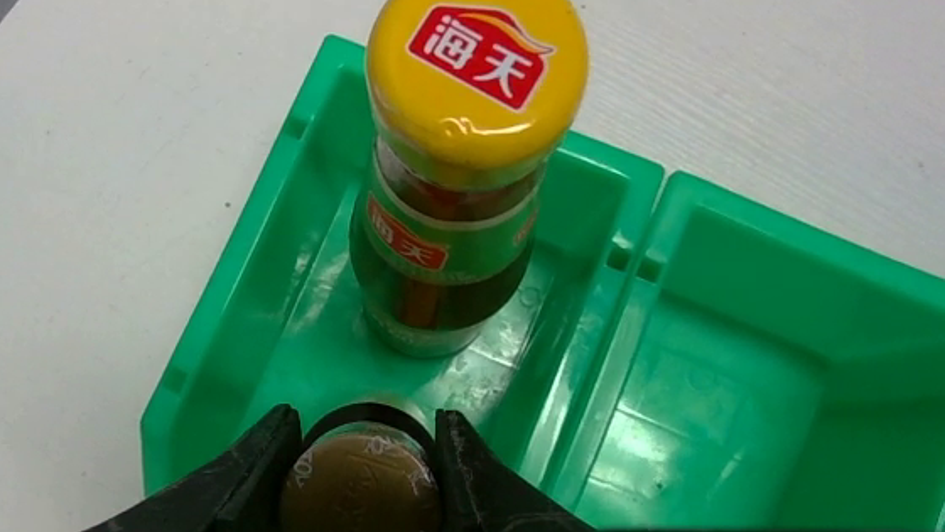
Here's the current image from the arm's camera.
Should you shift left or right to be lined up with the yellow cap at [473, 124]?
right
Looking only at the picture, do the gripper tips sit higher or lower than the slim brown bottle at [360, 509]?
higher
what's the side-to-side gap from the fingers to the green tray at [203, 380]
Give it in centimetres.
left: 5.6 cm
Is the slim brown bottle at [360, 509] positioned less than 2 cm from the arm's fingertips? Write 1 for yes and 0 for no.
0
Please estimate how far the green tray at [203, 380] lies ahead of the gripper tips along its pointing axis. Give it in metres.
0.045 m
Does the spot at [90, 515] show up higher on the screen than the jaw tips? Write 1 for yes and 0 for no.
0
